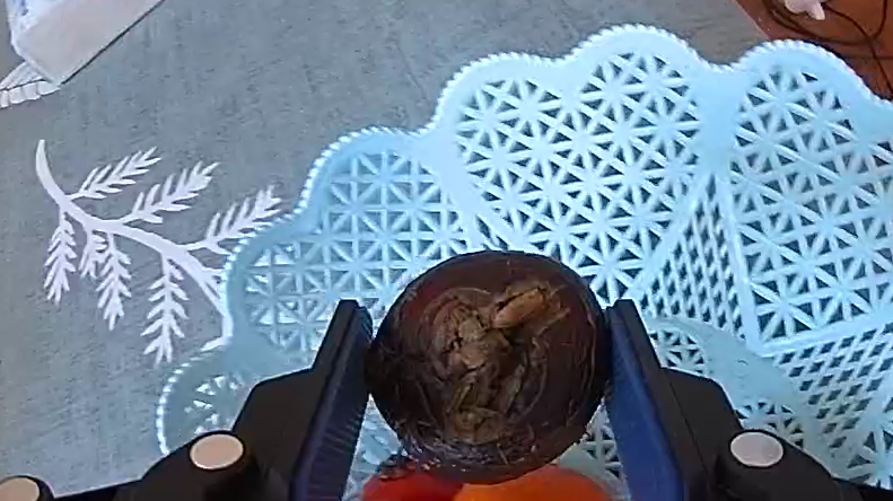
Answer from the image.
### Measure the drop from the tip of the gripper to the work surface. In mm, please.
The tips are 70 millimetres up.

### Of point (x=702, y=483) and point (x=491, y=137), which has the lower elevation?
Point (x=491, y=137) is lower.

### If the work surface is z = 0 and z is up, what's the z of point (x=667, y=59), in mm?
It's 61 millimetres up.

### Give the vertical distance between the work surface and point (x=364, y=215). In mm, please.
It's 42 millimetres up.

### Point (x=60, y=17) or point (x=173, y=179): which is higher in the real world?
It's point (x=60, y=17).

